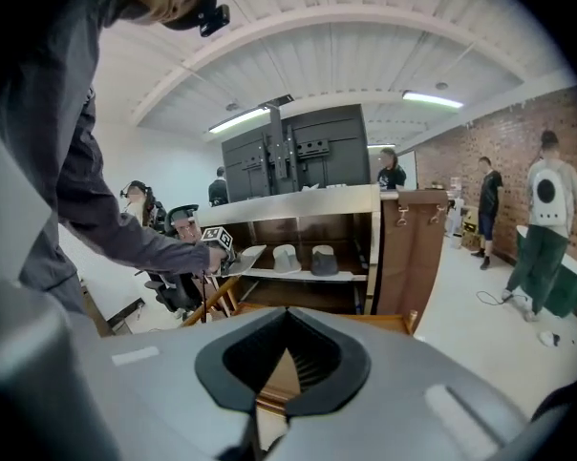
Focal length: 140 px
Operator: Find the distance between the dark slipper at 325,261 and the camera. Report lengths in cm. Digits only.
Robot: 53.5
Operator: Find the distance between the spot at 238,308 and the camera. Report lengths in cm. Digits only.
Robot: 54.5
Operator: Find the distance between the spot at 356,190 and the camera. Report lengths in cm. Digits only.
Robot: 37.7
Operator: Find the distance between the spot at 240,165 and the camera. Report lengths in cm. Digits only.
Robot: 113.6
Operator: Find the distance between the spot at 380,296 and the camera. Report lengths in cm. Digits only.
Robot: 46.8
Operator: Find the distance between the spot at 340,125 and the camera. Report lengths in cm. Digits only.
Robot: 82.8
